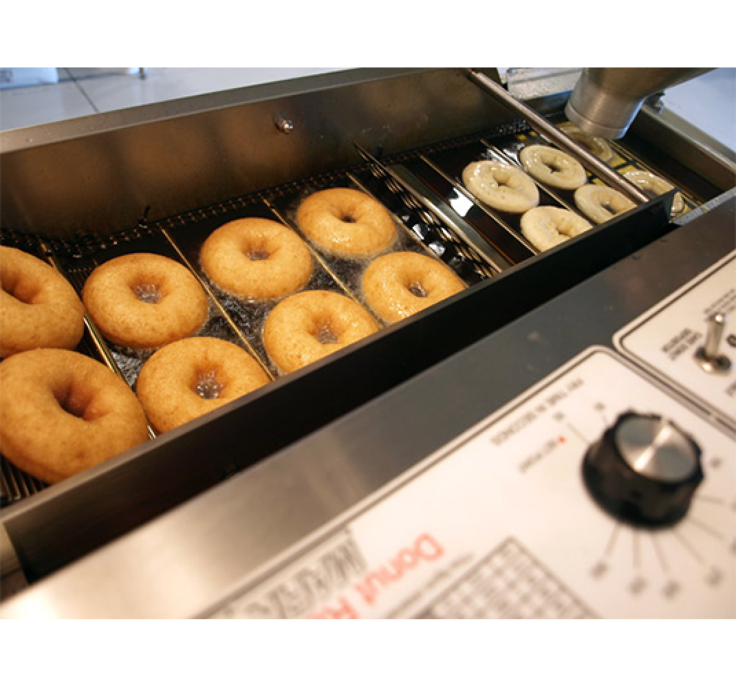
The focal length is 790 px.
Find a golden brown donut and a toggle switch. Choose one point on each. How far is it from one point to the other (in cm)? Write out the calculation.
Golden brown donut: pixel (195, 380), depth ≈ 47.5 cm
Toggle switch: pixel (713, 347), depth ≈ 33.9 cm
Difference across the image ≈ 25.5 cm
Depth difference = 47.5 - 33.9 = 13.6 cm
Distance = √(difference across the image² + depth difference²) = √(25.5² + 13.6²) = 28.9 cm
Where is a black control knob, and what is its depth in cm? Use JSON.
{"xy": [643, 470], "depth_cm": 28.5}
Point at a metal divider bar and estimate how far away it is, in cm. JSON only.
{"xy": [432, 216], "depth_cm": 60.1}
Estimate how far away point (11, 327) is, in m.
0.438
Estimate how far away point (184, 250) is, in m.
0.545
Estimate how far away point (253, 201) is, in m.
0.580
